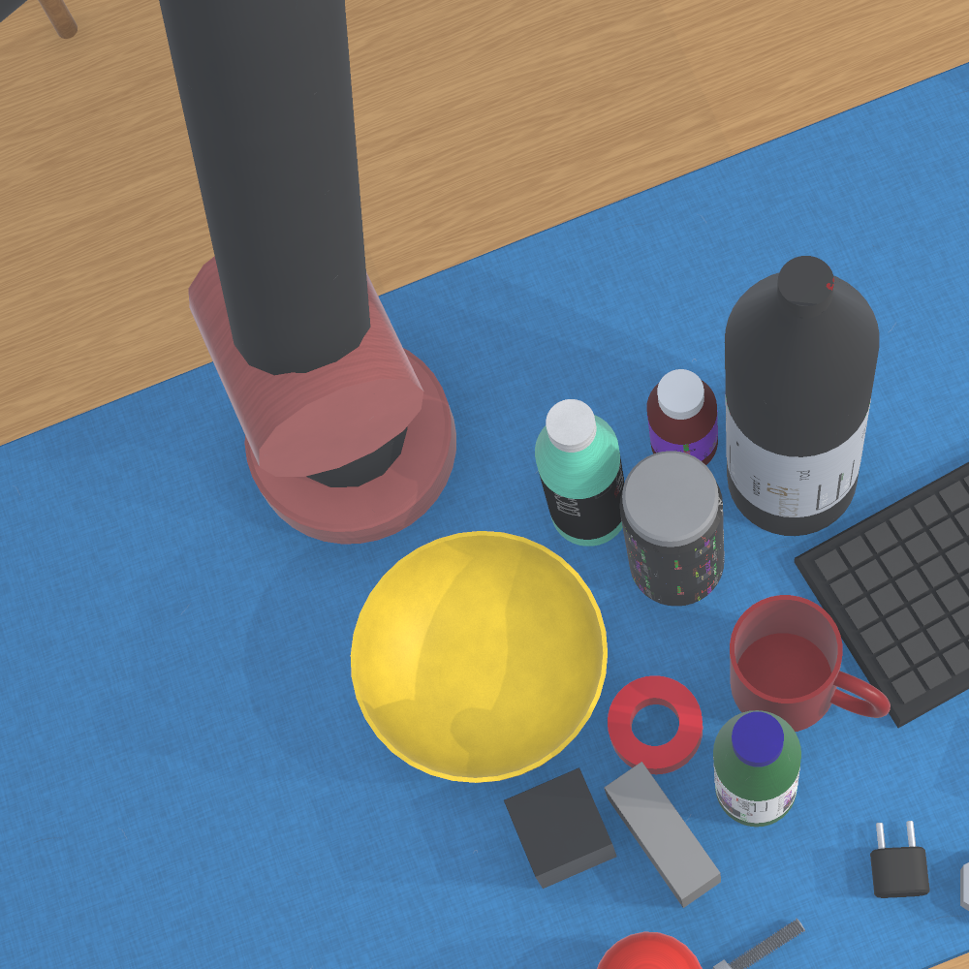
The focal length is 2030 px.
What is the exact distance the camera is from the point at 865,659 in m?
1.319

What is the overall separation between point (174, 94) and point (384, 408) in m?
1.505

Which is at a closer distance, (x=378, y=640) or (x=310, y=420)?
(x=310, y=420)

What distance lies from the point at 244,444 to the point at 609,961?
450 mm

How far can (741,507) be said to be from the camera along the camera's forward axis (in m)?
1.365

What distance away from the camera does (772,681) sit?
1331 millimetres

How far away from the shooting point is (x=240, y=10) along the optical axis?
2.853ft

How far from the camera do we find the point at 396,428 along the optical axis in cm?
127.4

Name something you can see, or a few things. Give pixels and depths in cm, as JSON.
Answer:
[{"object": "mug", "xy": [795, 664], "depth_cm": 133.4}, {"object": "block", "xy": [663, 834], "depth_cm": 127.2}]

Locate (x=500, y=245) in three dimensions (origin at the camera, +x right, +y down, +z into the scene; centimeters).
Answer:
(2.0, -29.5, 250.4)

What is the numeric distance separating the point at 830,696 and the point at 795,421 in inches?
8.41

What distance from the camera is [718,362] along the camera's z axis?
141.5cm

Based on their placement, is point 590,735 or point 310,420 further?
point 590,735

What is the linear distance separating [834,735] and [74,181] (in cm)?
159.1

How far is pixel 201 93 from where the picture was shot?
3.095 ft

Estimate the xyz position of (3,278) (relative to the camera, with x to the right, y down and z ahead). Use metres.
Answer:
(-0.610, -0.261, 2.572)

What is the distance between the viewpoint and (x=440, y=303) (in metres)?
1.455

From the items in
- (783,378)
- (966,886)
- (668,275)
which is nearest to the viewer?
(783,378)
